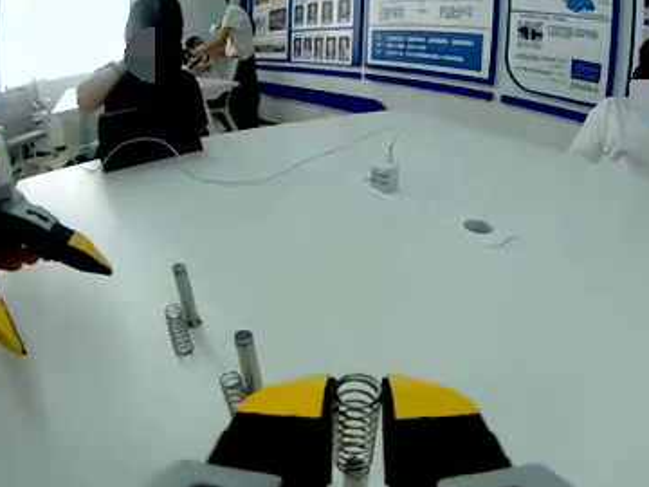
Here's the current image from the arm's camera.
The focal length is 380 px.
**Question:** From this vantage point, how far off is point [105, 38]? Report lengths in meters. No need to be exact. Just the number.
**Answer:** 3.41

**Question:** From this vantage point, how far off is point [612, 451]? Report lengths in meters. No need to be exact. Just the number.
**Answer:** 0.17

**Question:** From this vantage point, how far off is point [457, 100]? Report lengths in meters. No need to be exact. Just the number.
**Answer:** 2.29

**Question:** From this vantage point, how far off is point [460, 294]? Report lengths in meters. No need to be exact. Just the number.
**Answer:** 0.35

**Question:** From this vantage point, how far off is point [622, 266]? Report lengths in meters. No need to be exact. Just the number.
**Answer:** 0.36

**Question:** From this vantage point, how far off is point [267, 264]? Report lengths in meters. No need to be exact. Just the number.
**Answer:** 0.40

